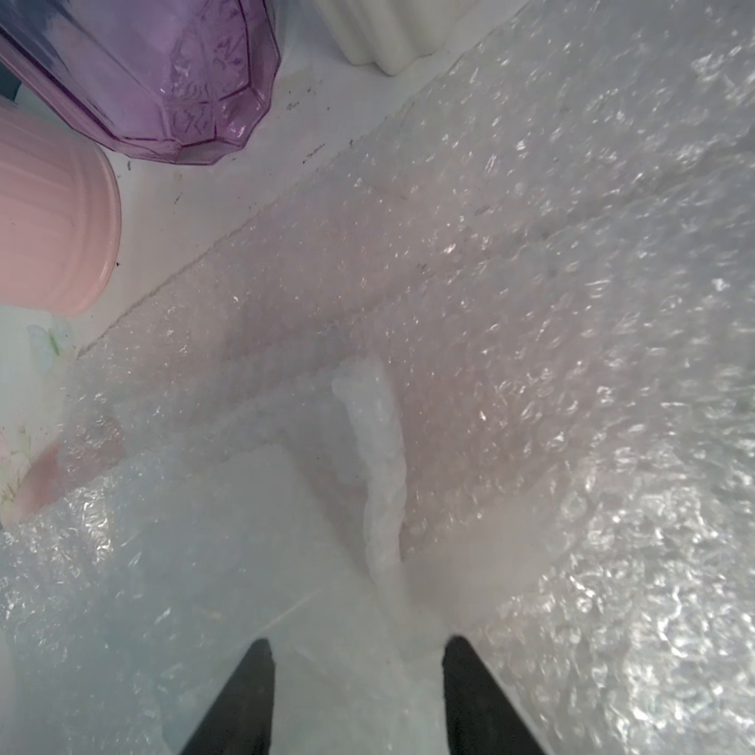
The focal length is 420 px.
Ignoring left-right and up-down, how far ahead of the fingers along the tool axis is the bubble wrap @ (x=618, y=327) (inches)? Projected onto the approach axis, the distance from the fingertips to the bubble wrap @ (x=618, y=327) comes to 2.3 inches.
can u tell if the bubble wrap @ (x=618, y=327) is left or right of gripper Relative to the end effector, the bubble wrap @ (x=618, y=327) falls on the right.
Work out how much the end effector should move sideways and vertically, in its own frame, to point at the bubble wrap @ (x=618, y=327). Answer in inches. The in-plane displacement from the gripper axis to the bubble wrap @ (x=618, y=327) amounts to 3.0 inches to the right and 1.9 inches up.
